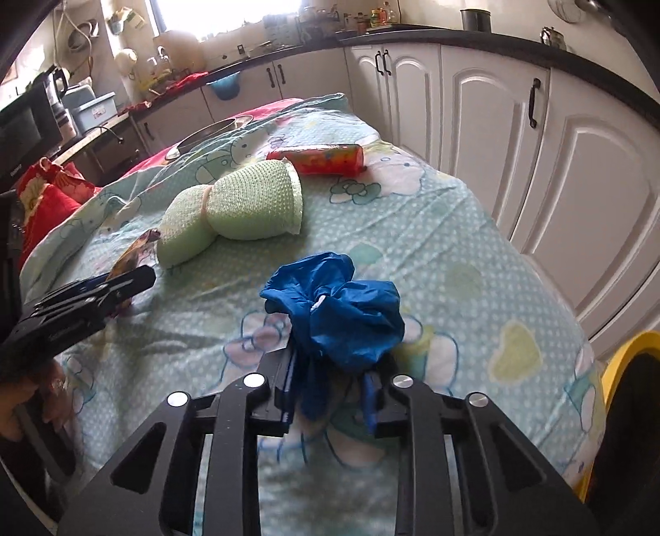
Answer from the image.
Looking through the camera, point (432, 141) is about 819 millimetres away.
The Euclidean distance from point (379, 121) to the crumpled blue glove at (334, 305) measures 1353 millimetres.
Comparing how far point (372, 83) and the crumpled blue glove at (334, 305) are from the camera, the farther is point (372, 83).
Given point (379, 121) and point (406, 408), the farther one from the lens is point (379, 121).
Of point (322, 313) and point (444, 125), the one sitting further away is point (444, 125).
